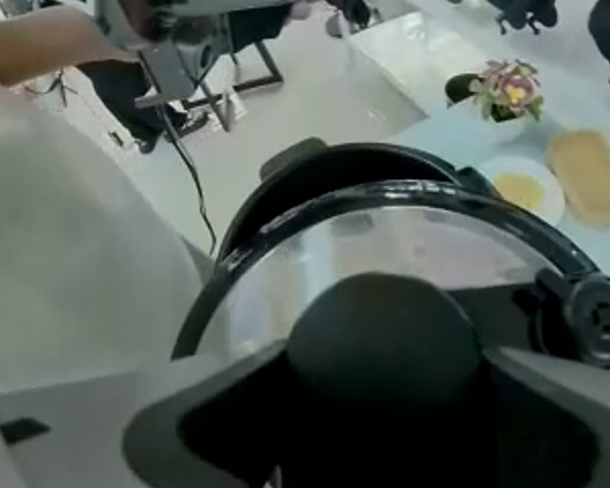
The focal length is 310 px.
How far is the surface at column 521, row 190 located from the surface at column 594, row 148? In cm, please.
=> 16.6 centimeters
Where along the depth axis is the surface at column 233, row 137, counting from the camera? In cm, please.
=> 167.7 centimeters
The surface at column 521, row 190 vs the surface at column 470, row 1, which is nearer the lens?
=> The surface at column 521, row 190
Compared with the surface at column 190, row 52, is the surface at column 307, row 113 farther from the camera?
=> Yep
